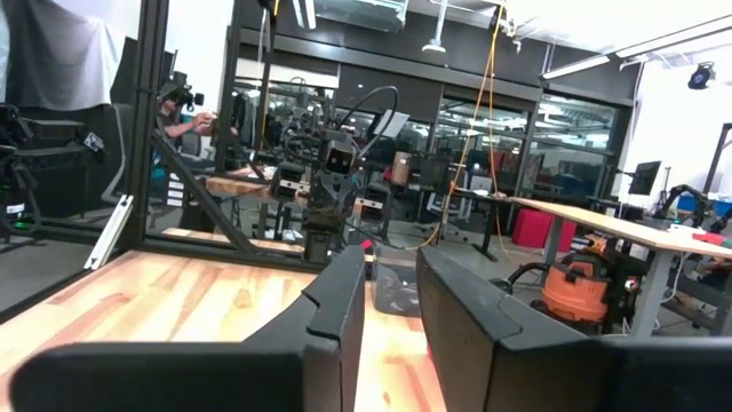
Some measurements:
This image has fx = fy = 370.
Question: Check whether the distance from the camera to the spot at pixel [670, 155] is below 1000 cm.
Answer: Yes.

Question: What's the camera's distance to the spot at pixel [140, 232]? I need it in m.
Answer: 0.721

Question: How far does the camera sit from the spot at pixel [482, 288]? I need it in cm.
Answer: 7.9

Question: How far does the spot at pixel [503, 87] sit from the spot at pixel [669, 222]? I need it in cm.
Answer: 246.7

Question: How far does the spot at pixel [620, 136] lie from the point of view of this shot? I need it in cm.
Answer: 520.1

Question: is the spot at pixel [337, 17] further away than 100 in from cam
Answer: Yes.

